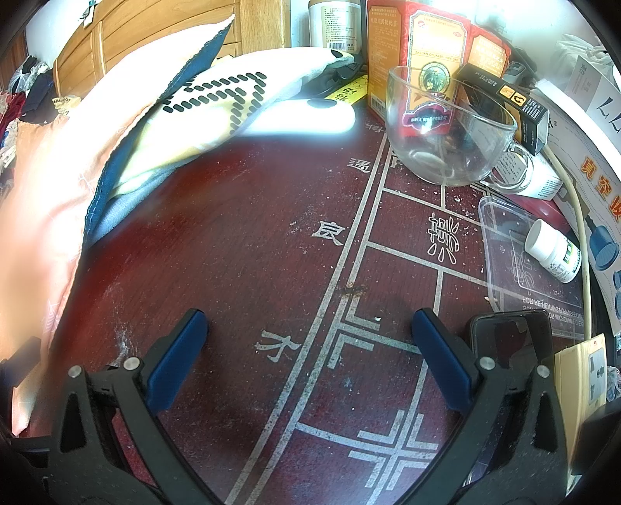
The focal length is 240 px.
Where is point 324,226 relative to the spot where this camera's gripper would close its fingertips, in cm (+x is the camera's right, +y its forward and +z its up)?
(0.9, 1.9, 5.1)

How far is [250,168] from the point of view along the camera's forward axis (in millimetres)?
182

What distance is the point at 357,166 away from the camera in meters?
0.185

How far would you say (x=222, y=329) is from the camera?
110 mm

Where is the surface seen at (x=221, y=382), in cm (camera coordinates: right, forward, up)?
(-4.1, 9.4, -6.2)

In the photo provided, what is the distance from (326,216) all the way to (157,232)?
0.119m

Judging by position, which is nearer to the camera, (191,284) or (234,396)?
(234,396)

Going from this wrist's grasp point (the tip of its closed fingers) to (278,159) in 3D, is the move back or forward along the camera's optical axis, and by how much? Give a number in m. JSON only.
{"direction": "forward", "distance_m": 0.059}

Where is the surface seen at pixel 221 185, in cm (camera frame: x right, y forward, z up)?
(-6.7, 17.0, 5.0)

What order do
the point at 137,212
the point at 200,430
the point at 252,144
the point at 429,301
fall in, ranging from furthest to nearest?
the point at 252,144 → the point at 137,212 → the point at 429,301 → the point at 200,430

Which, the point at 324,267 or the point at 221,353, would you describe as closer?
the point at 221,353

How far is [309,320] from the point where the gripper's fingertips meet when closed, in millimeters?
15

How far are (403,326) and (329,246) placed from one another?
62mm

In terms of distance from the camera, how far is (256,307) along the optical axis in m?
0.117

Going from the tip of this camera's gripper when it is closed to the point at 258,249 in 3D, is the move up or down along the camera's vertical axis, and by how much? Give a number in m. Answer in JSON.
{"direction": "up", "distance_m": 0.037}

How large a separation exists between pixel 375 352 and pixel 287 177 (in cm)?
13.4

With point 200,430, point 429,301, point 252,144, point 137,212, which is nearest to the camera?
point 200,430

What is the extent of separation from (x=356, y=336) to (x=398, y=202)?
102 millimetres

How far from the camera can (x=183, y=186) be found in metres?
0.171

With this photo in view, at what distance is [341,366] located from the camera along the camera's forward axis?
0.100 metres

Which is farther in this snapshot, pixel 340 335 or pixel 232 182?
pixel 232 182

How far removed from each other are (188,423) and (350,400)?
3.03 inches

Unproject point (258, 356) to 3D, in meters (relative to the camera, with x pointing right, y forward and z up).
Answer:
(-0.024, 0.103, -0.050)

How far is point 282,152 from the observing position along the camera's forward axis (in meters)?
0.194

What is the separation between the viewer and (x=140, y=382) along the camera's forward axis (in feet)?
0.168

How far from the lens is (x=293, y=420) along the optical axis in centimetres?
8.5
